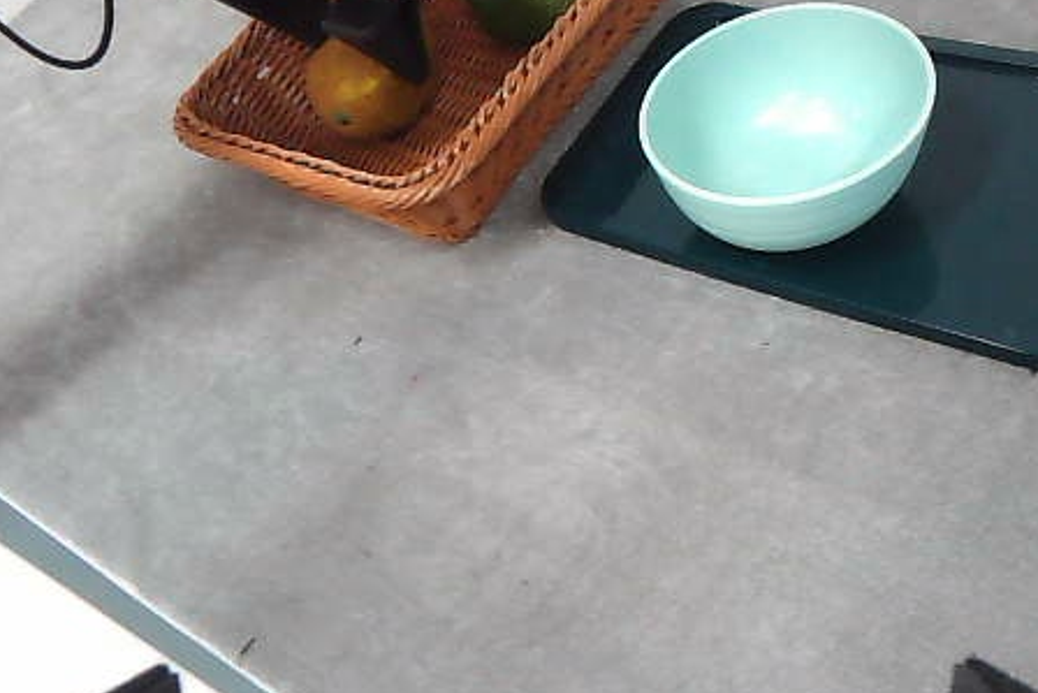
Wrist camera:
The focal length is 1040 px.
**Before I do anything, I need to know how wide the bowl is. (in inches)**
4.6 inches

**Roughly how far is the bowl located at <786, 121> from the wicker basket located at <432, 181> in the actual scene? (in inches)**
6.5 inches

**How far does the wicker basket lie from the point of view of this shot? (in inches)**
18.3 inches

